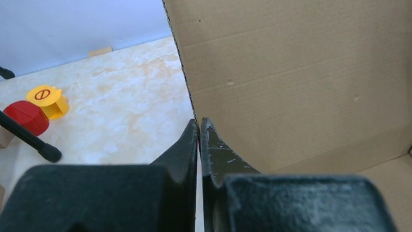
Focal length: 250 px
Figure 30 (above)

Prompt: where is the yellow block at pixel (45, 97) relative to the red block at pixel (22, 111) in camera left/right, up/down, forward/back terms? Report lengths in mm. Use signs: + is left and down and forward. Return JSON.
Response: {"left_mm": -23, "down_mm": -20, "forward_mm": 21}

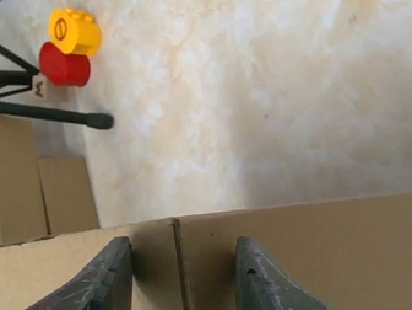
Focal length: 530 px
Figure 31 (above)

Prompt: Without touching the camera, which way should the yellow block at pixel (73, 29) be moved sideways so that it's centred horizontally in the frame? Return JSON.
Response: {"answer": "right"}

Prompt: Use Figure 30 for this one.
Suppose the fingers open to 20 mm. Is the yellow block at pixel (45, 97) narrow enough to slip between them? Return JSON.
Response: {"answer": false}

